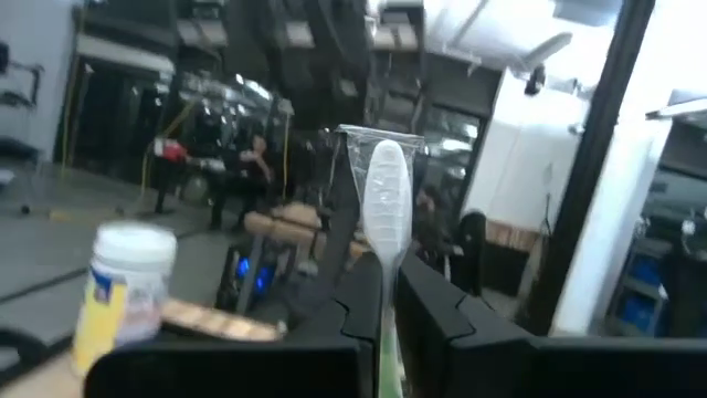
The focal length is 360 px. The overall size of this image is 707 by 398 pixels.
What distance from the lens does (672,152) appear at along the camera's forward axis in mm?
4154

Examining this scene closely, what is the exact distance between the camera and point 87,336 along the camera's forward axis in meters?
0.500

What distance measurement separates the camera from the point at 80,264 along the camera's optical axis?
2.626 m

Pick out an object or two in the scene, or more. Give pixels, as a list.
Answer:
- wrapped toothbrush (383, 210)

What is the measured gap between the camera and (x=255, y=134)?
4315 millimetres

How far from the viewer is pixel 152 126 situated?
14.286 feet

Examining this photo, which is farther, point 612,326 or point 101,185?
point 101,185

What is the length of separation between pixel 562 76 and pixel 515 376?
17.224ft

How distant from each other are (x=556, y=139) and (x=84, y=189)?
19.255ft

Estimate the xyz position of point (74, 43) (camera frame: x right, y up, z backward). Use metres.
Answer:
(-3.391, 1.913, -4.268)

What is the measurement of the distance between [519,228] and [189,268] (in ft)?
12.595

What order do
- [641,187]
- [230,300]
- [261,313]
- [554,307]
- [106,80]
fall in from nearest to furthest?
[554,307]
[261,313]
[230,300]
[641,187]
[106,80]

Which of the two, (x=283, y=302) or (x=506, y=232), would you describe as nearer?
(x=283, y=302)

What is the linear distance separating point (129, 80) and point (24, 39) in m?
0.949

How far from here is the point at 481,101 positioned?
4642 mm

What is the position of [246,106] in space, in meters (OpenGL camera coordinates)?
(-1.316, 1.155, -4.315)

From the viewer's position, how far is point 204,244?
3745mm

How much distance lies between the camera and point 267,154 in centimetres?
429.9
